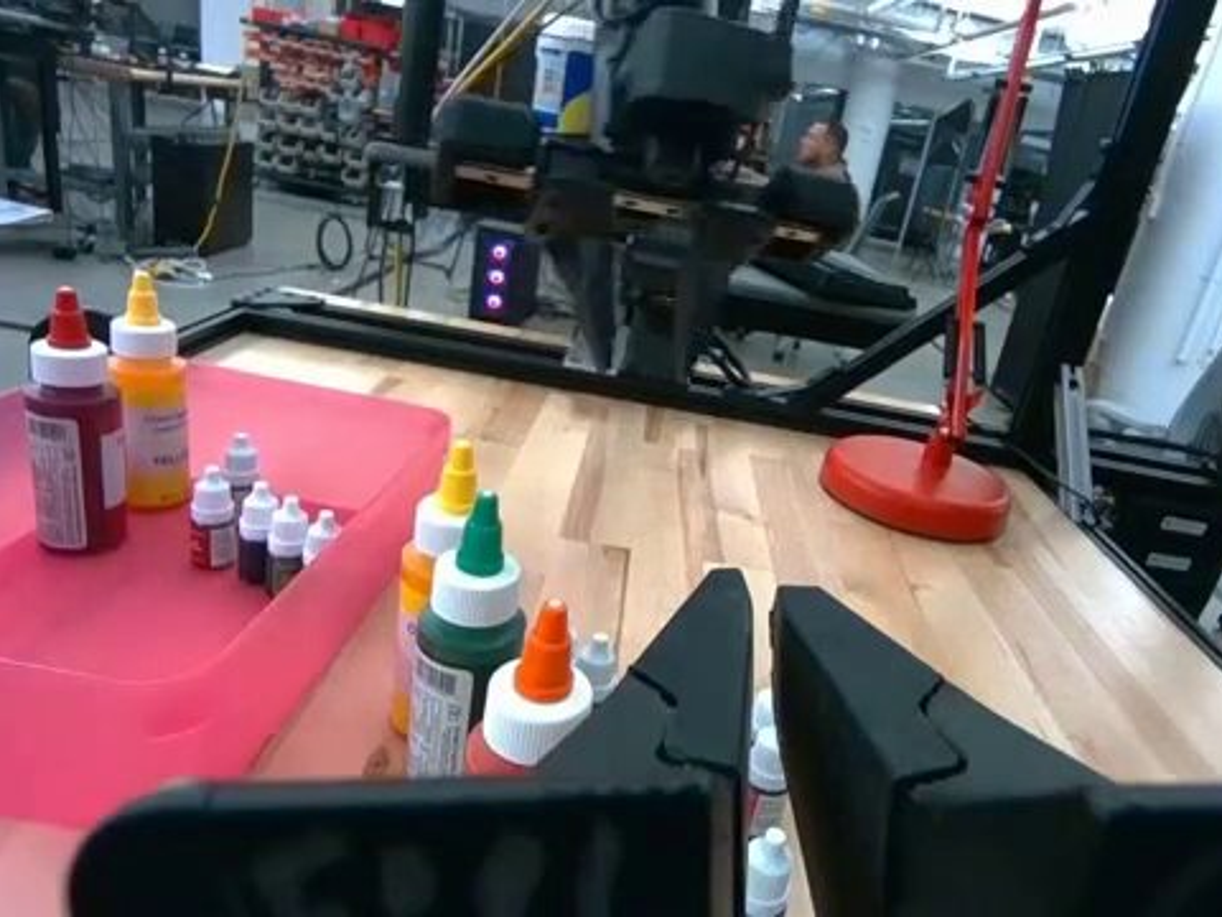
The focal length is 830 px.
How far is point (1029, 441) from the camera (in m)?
0.775
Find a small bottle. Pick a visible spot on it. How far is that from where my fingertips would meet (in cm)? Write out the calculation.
Where the fingertips would meet: pixel (770, 610), depth: about 11.0 cm
Small bottle: pixel (72, 406), depth: about 36.5 cm
Ahead = object depth - fingertip depth = 36.5 - 11.0 = 25.5 cm
Right of the fingertips: about -28.8 cm
Down from the fingertips: about -4.6 cm
Straight-line distance = sqrt(ahead^2 + right^2 + down^2) = sqrt(25.5^2 + (-28.8)^2 + (-4.6)^2) = 38.7 cm
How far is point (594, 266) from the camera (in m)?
0.345
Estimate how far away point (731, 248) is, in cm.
34.3
